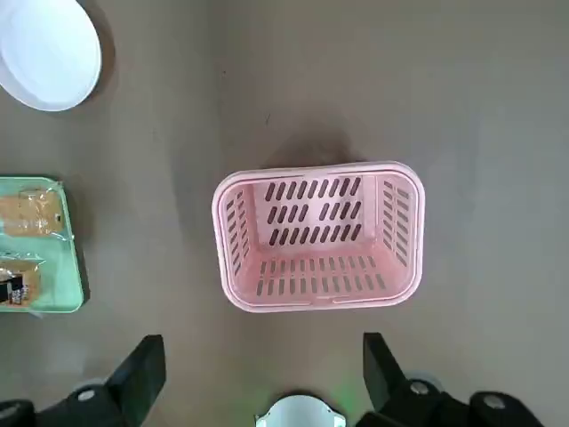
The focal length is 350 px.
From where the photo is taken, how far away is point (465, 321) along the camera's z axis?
2.119ft

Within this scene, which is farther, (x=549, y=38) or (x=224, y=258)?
(x=549, y=38)

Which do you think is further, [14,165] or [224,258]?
[14,165]

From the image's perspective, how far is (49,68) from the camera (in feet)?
1.796

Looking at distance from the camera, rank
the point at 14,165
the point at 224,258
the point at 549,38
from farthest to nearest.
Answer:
the point at 14,165 → the point at 549,38 → the point at 224,258

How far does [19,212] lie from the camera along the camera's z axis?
1.892 feet

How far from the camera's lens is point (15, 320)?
688mm

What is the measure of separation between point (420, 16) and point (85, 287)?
74.8 cm

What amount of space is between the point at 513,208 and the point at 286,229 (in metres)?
0.389

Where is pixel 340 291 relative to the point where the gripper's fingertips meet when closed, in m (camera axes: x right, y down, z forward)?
(0.089, 0.056, 0.345)

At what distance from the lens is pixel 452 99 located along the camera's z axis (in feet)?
1.765

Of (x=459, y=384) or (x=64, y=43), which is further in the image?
(x=459, y=384)

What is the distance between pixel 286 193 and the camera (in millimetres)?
593

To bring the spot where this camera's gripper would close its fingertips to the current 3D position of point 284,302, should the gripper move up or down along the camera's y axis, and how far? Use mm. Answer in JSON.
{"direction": "down", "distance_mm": 69}

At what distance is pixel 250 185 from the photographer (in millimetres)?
584

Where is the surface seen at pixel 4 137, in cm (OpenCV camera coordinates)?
(-48.2, -13.3, 58.5)

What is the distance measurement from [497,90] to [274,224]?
0.416 meters

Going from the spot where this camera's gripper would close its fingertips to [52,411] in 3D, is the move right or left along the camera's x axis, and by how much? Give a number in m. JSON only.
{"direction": "left", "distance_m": 0.059}

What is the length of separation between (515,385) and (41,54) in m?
1.042

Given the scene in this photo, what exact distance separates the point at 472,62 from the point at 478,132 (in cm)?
10.8

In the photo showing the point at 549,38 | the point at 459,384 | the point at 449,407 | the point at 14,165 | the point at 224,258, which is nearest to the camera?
the point at 449,407

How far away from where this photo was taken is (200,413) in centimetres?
73.2

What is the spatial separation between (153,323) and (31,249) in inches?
10.40

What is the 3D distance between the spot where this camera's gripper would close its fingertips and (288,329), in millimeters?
537

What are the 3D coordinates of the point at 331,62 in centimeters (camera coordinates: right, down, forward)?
(7.0, -23.6, 53.1)

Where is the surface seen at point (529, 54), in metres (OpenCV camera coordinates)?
(0.368, -0.242, 0.516)

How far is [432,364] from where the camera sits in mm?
675
